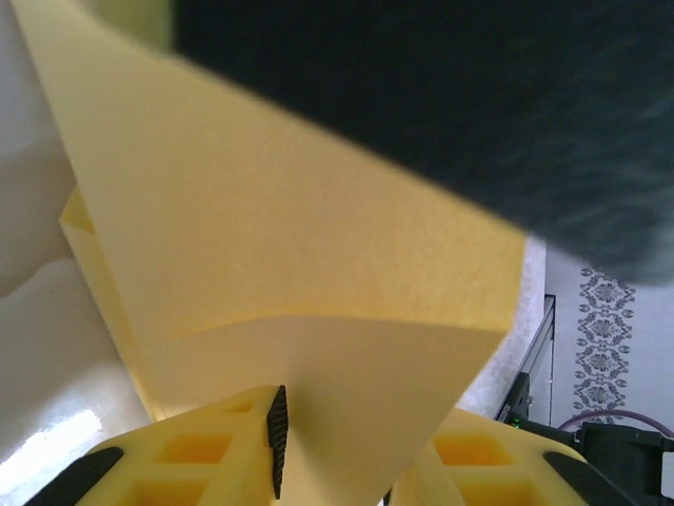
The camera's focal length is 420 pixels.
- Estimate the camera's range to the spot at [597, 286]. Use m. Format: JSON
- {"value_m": 0.620}
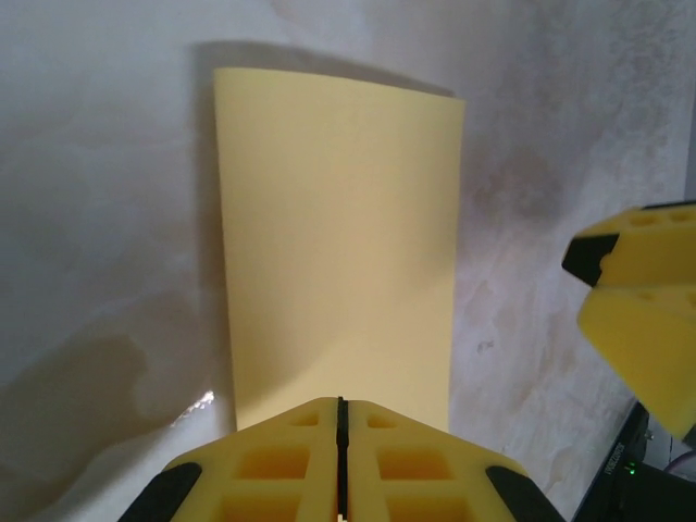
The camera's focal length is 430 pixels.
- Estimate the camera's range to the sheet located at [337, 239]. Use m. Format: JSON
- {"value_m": 0.120}
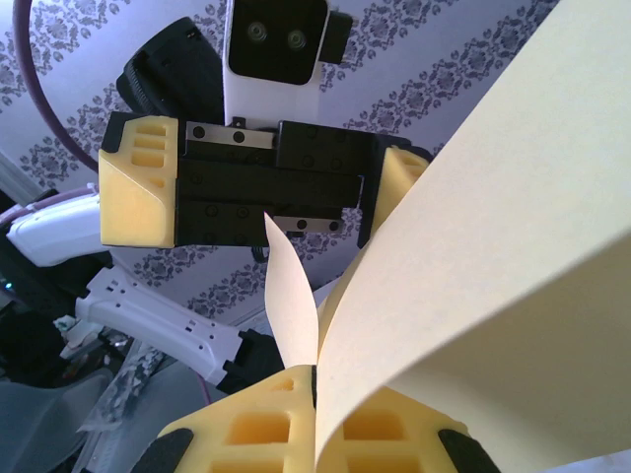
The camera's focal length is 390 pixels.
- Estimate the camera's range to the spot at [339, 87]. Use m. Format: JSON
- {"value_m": 0.656}
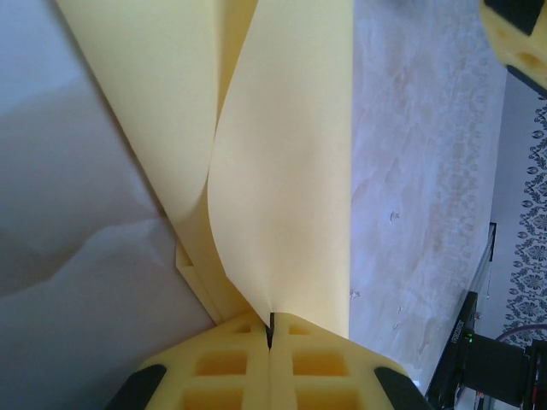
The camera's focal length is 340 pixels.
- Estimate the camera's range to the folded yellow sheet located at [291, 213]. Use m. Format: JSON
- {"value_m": 0.087}
